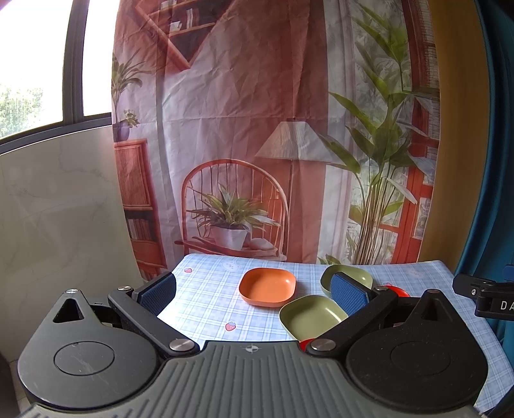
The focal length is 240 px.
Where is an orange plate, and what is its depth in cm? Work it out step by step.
Location: (268, 288)
Opposite edges: (239, 284), (294, 290)
Apparent span = √((294 - 239)² + (290 - 284)²) = 55 px
Actual span ≈ 15.2 cm
Distance from the camera = focal length · actual span / apparent span = 240 · 15.2 / 55 = 66.3 cm
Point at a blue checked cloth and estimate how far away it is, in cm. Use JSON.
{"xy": [208, 305], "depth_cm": 59.8}
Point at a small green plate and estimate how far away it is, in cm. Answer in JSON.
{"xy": [307, 317], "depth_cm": 54.5}
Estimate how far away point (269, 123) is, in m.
0.727
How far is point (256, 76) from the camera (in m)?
0.677
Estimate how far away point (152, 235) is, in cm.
102.6
